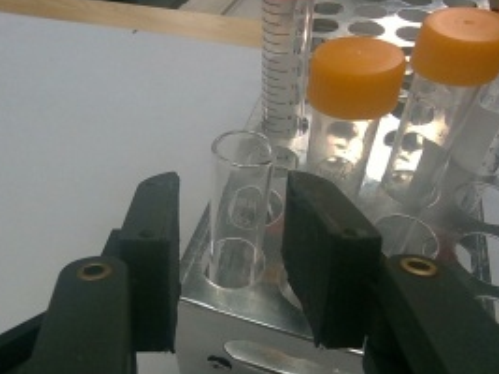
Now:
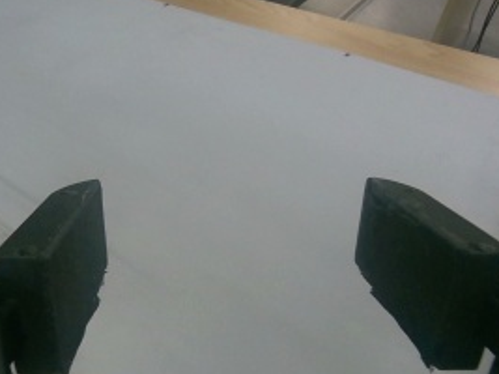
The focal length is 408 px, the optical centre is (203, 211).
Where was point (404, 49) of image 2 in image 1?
[198, 23]
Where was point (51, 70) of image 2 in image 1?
out of view
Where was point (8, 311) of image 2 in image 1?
on the gripper
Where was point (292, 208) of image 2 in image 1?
[60, 163]
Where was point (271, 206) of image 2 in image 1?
[42, 164]
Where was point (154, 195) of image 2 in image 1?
out of view
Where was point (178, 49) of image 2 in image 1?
out of view
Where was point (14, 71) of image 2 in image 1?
out of view
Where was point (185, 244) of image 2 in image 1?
out of view
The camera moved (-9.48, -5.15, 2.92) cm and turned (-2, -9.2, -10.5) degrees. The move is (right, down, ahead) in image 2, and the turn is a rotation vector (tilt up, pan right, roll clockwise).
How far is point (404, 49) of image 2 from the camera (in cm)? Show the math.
In image 1: (198, 23)
Lens distortion: small
With the camera's turn undone = (198, 23) rotated by (2, 9.2, 10.5) degrees = (301, 10)
Disparity in x = 301 − 404 = -103 px
Pixels from centre = 301 − 203 = 98 px
Depth = (focal length × move right − pixels from centre × move ahead) / disparity = (408 × (-9.48) − 98 × 2.92) / (-103) = (-3867.84 − 286.16) / (-103) = -4154 / (-103) = 40.3 cm
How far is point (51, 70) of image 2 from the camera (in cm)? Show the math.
In image 1: out of view, so can't triangulate
Estimated depth ≈ 35.2 cm
